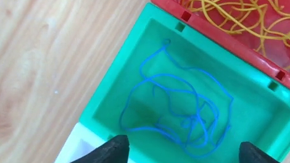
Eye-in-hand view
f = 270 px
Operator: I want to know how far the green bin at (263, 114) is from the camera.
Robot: 11 in.
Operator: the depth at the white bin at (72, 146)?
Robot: 9 in.
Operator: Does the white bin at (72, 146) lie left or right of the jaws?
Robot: Left.
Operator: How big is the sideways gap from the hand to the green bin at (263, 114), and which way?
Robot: Right by 3 in.
